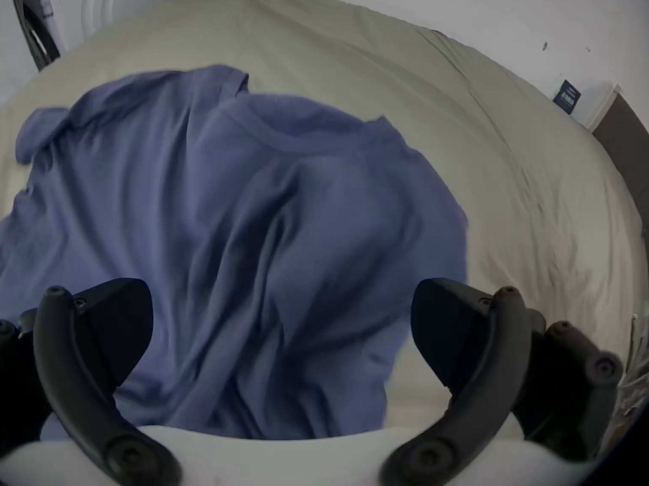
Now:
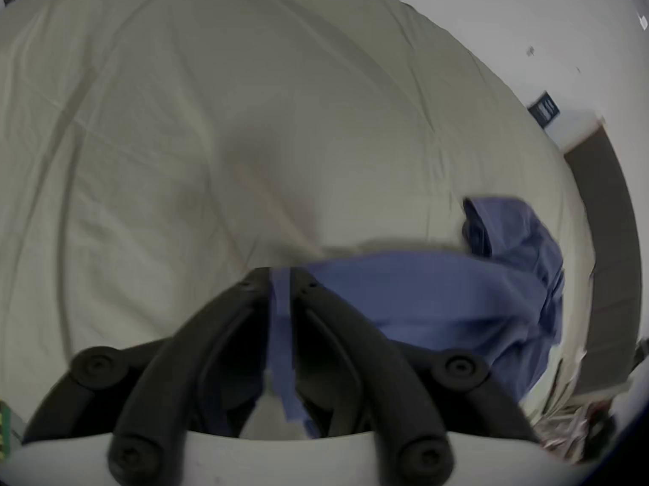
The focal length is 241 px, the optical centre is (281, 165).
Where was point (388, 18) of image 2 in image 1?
[436, 52]
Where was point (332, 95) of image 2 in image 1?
[448, 143]
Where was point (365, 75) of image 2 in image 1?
[457, 118]
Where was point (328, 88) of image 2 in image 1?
[443, 137]
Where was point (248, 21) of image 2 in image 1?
[350, 79]
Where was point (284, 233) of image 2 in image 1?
[466, 271]
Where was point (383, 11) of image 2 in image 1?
[428, 45]
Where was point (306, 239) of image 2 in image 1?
[479, 270]
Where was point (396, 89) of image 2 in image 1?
[479, 124]
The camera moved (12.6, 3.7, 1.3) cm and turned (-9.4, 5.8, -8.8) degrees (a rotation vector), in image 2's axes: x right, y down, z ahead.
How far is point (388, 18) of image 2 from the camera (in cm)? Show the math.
Same point in image 1: (436, 52)
Lens distortion: too large to triangulate
Depth by eye ≈ 42.4 cm
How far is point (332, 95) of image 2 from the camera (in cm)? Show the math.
Same point in image 1: (448, 143)
Lens distortion: too large to triangulate
Depth by eye ≈ 24.6 cm
